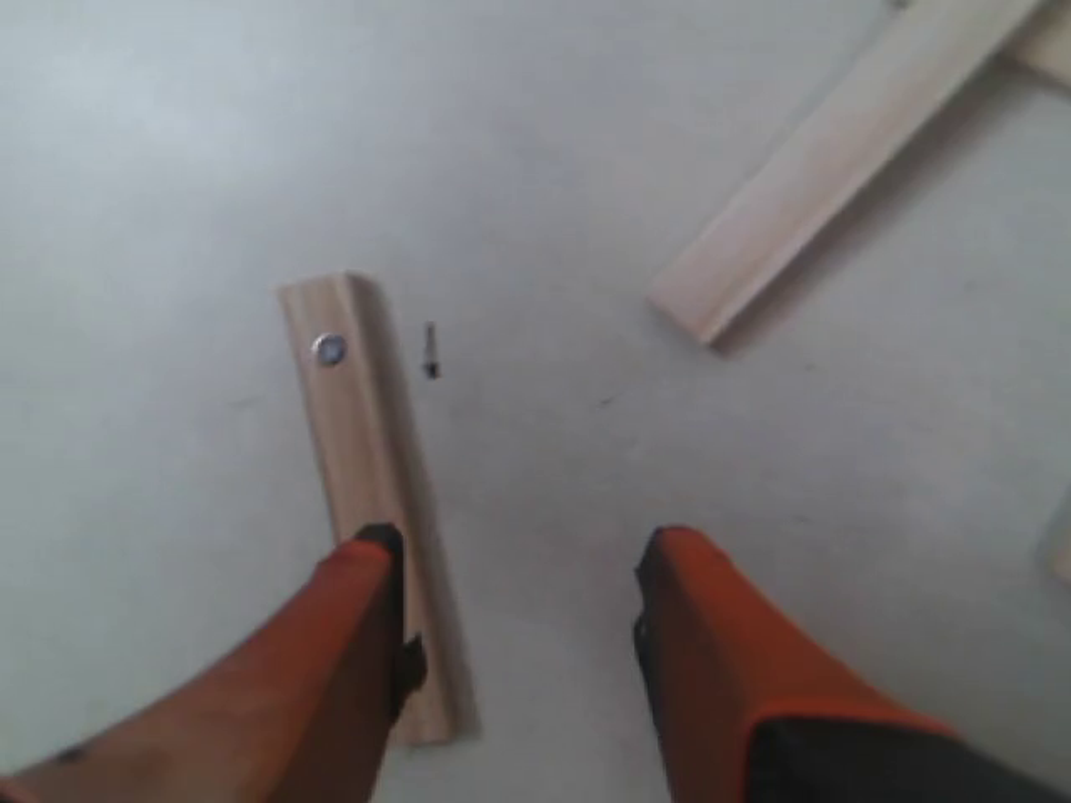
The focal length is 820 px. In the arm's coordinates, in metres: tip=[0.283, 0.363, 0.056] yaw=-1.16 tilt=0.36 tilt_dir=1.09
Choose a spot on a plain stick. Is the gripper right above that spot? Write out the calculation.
Plain stick: at (837, 168)
Spot straight below the gripper: (593, 489)
Error right in the image ≈ 0.048 m
Error up in the image ≈ 0.070 m
Image right, in the arm's axes = (cos(yaw), sin(yaw)) = (cos(-1.16), sin(-1.16)) = (0.399, -0.917)
Image up, in the arm's axes = (-sin(yaw), cos(yaw)) = (0.917, 0.399)
Move = error right × image right + error up × image up = 0.048 × (0.399, -0.917) + 0.070 × (0.917, 0.399) = (0.083, -0.016) m
Goal = tip + move = (0.283, 0.363) + (0.083, -0.016) = (0.366, 0.347) m
Distance to move = √(0.083² + (-0.016)²) = 0.085 m
Lined up (within 0.02 m)? 0.085 ≥ 0.02, so no
